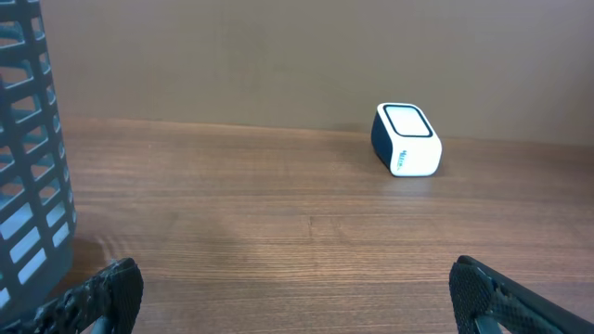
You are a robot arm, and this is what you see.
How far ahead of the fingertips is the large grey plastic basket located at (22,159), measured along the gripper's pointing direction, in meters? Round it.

0.11

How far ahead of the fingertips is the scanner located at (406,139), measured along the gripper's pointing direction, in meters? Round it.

0.38

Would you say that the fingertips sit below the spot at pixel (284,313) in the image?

no

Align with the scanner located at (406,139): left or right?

right

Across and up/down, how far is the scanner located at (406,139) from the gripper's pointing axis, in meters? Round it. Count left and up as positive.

-0.17, -0.10

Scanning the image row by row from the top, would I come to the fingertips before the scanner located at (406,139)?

no

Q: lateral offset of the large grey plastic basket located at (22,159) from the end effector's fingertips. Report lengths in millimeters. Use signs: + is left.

183

